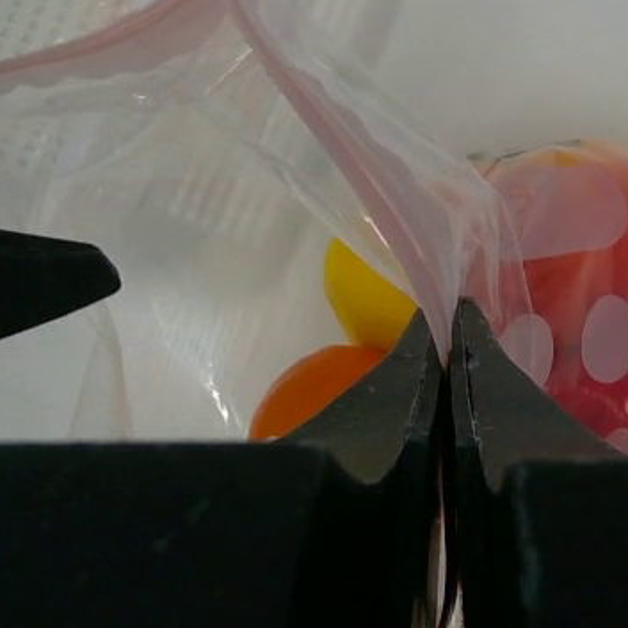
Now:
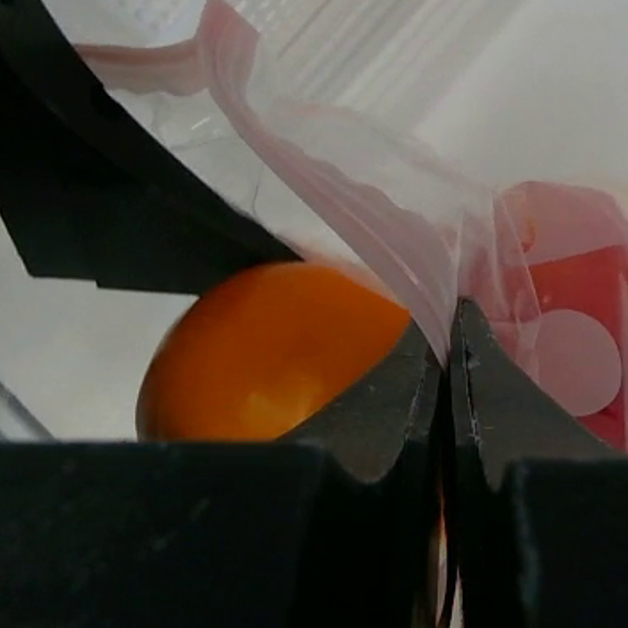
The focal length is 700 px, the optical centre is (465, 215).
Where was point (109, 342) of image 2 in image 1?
hidden
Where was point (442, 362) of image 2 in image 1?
on the gripper
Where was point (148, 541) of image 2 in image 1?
on the gripper
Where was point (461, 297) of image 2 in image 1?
on the gripper
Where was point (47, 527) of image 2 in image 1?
on the gripper
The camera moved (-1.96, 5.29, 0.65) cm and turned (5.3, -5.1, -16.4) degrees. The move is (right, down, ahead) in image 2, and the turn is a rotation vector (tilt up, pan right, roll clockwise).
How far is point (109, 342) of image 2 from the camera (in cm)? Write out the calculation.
Same point in image 1: hidden, so can't triangulate
Depth ≈ 36.2 cm
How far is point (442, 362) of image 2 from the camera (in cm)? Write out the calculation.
Same point in image 1: it moves with the camera, so can't triangulate
Depth ≈ 10.9 cm
